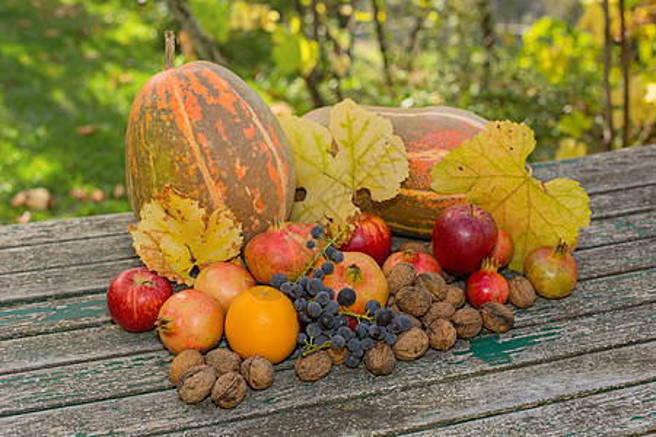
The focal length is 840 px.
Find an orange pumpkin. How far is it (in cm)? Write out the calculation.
Location: (422, 160)
Endpoints: (403, 235), (430, 107)
Apparent size = √((430 - 403)² + (235 - 107)²) = 131 px
Real size ≈ 16.6 cm
Distance from the camera = focal length · real size / apparent size = 840 · 16.6 / 131 = 106.4 cm
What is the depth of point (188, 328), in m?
0.86
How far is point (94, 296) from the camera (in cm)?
99.1
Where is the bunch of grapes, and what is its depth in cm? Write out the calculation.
Location: (336, 310)
Endpoints: (276, 274), (392, 344)
Apparent size = √((392 - 276)² + (344 - 274)²) = 135 px
Real size ≈ 13.8 cm
Distance from the camera = focal length · real size / apparent size = 840 · 13.8 / 135 = 85.9 cm
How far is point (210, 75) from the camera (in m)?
0.96
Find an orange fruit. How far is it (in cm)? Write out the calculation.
Location: (263, 324)
Endpoints: (239, 293), (286, 357)
Apparent size = √((286 - 239)² + (357 - 293)²) = 79 px
Real size ≈ 8.0 cm
Distance from the camera = focal length · real size / apparent size = 840 · 8.0 / 79 = 85.1 cm
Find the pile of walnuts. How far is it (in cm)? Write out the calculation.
Location: (219, 376)
Endpoints: (169, 376), (273, 376)
Apparent size = 273 - 169 = 104 px
Real size ≈ 10.1 cm
Distance from the camera = focal length · real size / apparent size = 840 · 10.1 / 104 = 81.6 cm
